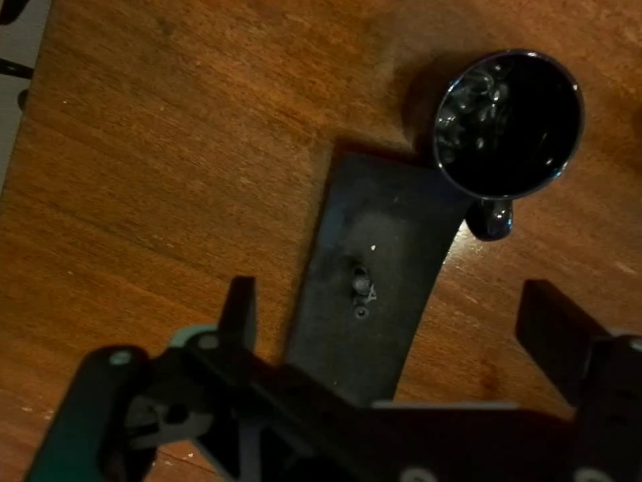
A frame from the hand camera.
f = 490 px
- measured depth of the toy near <362, 295>: 40 centimetres
- the tray near <380, 214> distance from lens: 38 centimetres
- Distance (the toy near <362, 295>, the tray near <380, 214>): 7 centimetres
- the point at <259, 226> camera distance: 39 centimetres
- Euclidean the point at <638, 310>–the point at <426, 231>: 20 centimetres
- depth of the point at <279, 107>: 36 centimetres
- the point at <638, 310> distance from viewpoint: 43 centimetres
- larger camera distance the point at <283, 421> or the point at <145, 45>: the point at <145, 45>
